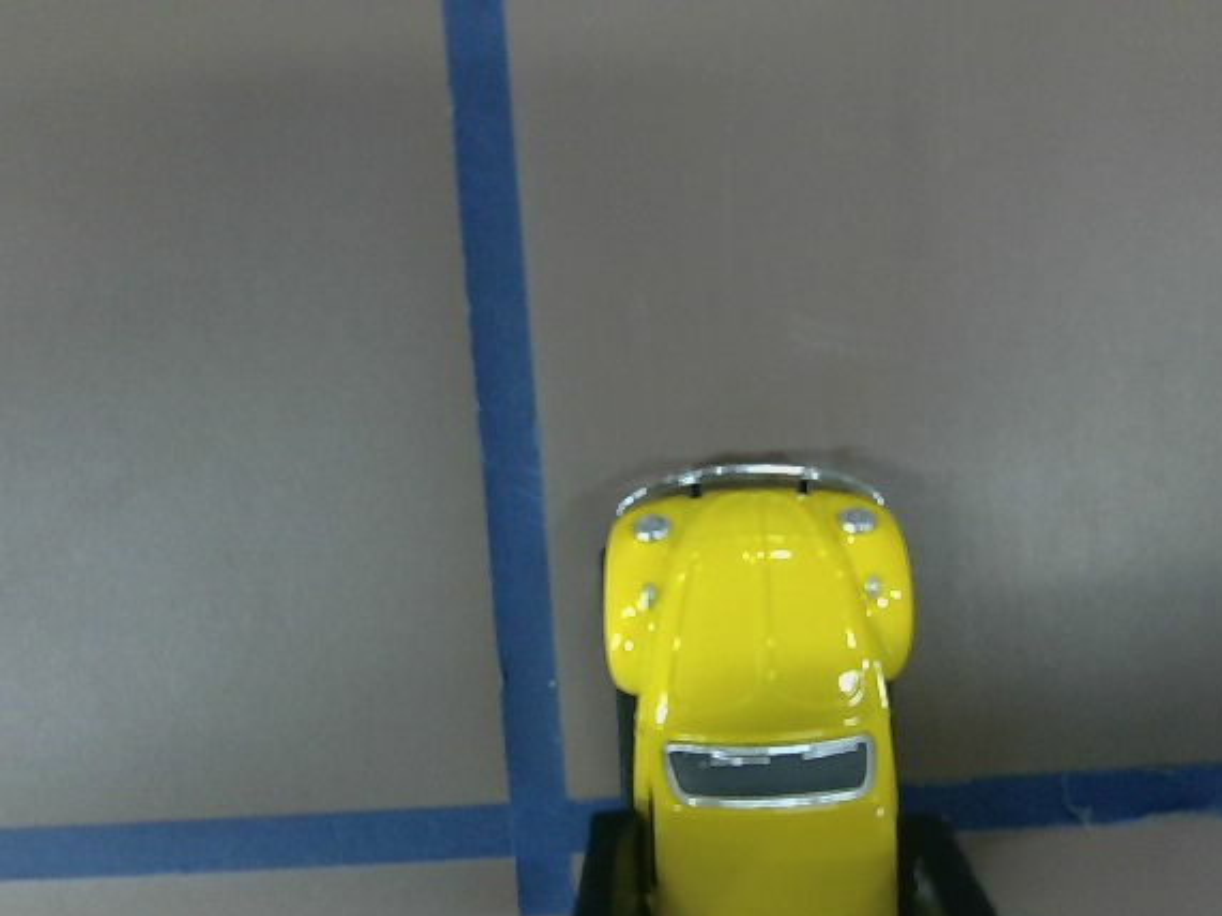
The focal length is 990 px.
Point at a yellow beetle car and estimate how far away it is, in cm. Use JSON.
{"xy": [760, 705], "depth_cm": 14.1}
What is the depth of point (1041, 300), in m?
0.167
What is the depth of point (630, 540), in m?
0.151
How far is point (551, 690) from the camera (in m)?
0.174
